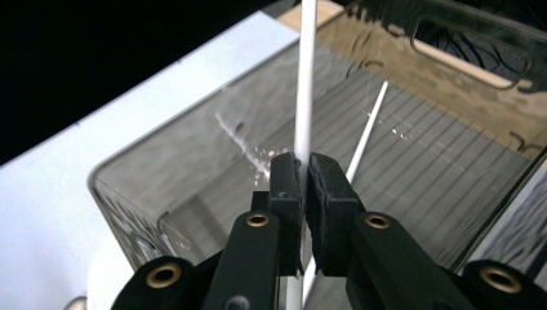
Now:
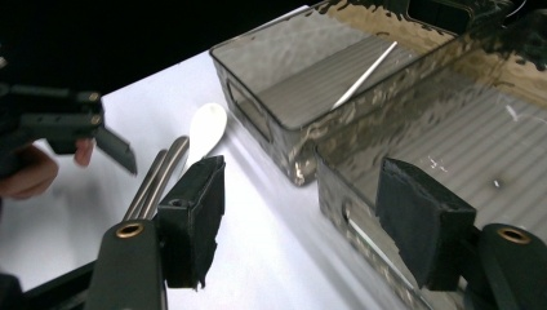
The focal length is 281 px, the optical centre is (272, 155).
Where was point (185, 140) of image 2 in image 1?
[83, 301]
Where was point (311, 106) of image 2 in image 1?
hidden
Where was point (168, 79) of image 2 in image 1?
[60, 159]
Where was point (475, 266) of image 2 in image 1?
on the gripper
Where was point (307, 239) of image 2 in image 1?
out of view
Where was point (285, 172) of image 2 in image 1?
out of view
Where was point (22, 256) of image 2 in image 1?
out of view
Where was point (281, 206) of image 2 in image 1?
out of view
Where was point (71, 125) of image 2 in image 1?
out of view
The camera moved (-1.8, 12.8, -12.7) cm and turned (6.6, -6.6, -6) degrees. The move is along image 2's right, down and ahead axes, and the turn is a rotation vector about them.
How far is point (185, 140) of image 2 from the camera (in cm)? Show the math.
In image 1: (83, 301)
Lens distortion: small
With the camera's turn undone = (83, 301) rotated by (-6.6, 6.6, 6) degrees = (102, 313)
Shift in y = 313 - 140 = 173 px
Pixels from centre = 313 - 155 = 158 px
Depth = (focal length * move down - pixels from centre * move ahead) / shift = (281 * 12.8 - 158 * (-12.7)) / 173 = (3596.8 - (-2006.6)) / 173 = 5603.4 / 173 = 32.4 cm
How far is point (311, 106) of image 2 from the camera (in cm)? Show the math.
In image 1: hidden, so can't triangulate
Depth by eye ~ 32.2 cm
